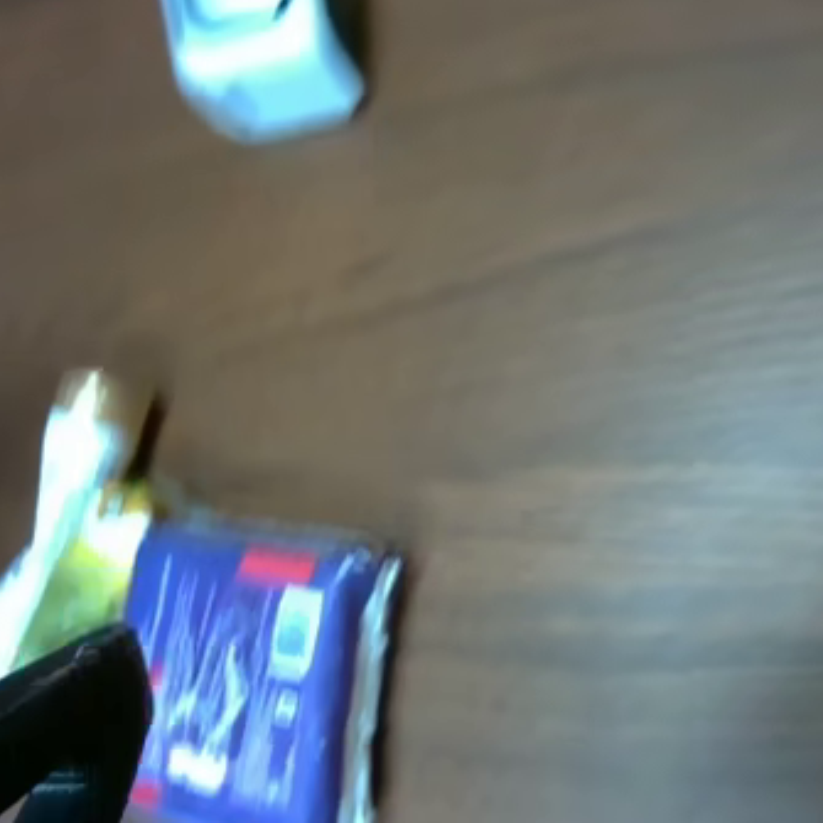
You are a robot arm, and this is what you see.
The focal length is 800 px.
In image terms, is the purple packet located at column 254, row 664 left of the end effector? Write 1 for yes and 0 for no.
1
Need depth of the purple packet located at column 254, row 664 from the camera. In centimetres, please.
34.3cm
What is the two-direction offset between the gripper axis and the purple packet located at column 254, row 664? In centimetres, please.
12.0cm to the left, 18.4cm down
